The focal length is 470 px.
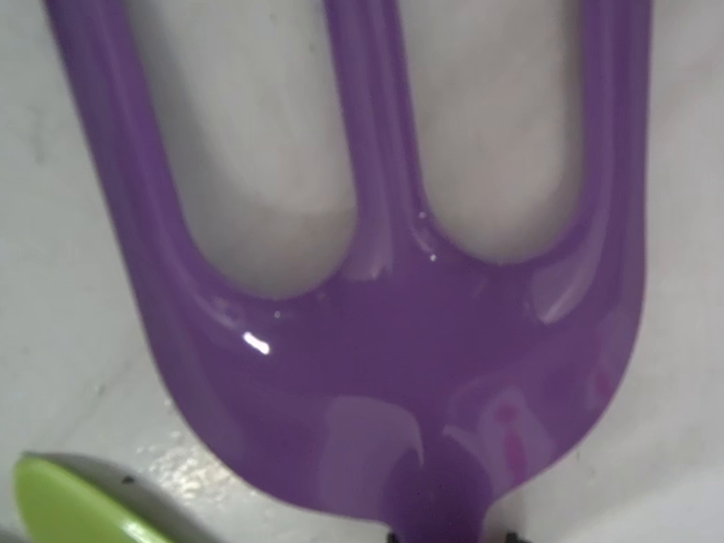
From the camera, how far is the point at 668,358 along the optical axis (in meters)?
0.07

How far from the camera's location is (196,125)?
0.07 metres

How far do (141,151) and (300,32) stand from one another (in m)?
0.03

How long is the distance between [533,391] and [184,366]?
54mm

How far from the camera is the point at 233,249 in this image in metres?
0.07

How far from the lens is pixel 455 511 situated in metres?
0.08

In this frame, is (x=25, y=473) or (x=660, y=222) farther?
(x=25, y=473)

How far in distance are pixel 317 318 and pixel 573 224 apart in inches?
1.57

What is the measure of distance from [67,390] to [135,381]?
0.01 m

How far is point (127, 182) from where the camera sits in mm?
70

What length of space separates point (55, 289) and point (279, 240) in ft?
0.11

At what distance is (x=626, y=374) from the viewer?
2.89 inches

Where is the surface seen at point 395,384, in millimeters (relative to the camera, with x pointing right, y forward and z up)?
(6, 73, -17)

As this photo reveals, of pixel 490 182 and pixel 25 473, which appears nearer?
pixel 490 182

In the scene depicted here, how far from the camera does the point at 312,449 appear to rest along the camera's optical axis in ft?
0.26

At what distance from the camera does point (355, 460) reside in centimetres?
7.8

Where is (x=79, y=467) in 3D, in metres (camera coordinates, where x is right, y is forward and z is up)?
(-0.046, 0.090, -0.031)

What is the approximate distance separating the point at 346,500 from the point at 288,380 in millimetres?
24

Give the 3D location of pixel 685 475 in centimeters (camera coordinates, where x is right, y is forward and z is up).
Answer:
(6.3, 7.9, -3.7)

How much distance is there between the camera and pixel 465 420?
0.242 ft
